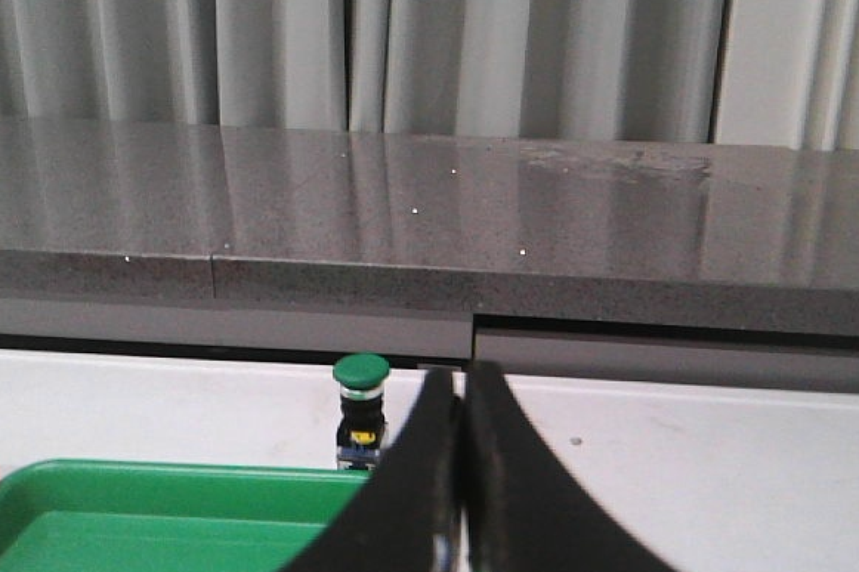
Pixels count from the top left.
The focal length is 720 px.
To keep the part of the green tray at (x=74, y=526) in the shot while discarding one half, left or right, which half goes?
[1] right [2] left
1
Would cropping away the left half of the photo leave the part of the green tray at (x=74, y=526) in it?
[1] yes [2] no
2
